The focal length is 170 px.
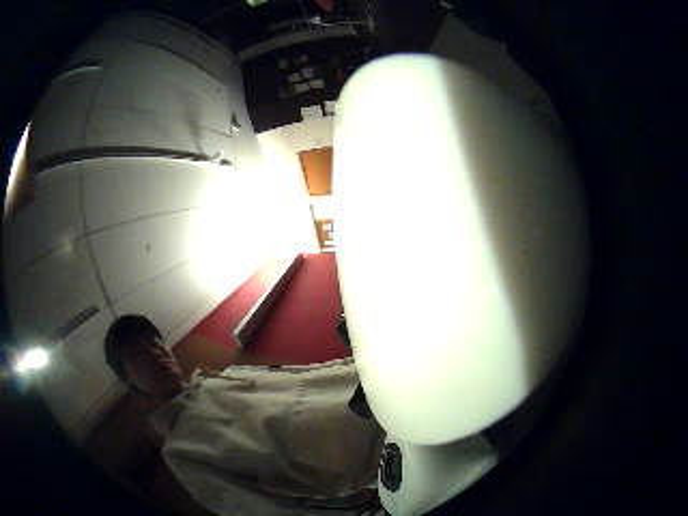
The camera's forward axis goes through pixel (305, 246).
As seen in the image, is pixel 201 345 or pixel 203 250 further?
pixel 203 250

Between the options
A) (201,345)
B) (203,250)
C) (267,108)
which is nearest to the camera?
(201,345)

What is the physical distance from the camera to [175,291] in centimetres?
167.9

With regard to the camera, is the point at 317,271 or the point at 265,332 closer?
the point at 265,332

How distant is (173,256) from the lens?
5.634 feet

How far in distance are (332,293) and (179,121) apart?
328.8 cm

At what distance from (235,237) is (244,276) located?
75.4 cm

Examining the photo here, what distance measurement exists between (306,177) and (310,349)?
3923 millimetres

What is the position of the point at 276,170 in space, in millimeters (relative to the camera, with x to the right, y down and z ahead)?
(-769, -2030, 4167)

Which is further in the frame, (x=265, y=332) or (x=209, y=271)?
(x=209, y=271)

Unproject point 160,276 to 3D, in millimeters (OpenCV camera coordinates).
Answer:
(-1673, 341, 1512)

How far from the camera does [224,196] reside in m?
2.693

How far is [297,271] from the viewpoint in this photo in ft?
9.893

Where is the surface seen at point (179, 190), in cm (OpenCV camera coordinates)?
(-168.2, -76.1, 182.3)

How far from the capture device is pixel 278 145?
12.362 feet

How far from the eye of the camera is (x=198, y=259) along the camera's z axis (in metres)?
2.116

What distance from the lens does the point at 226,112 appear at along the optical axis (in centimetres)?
260.0

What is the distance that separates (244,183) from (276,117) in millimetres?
1926

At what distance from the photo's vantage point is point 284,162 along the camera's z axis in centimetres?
400.3

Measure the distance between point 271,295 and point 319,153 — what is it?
3.427 metres

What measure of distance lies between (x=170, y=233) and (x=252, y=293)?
1.469 metres

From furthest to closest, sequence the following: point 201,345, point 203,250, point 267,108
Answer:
point 267,108
point 203,250
point 201,345

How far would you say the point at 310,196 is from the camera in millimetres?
4429
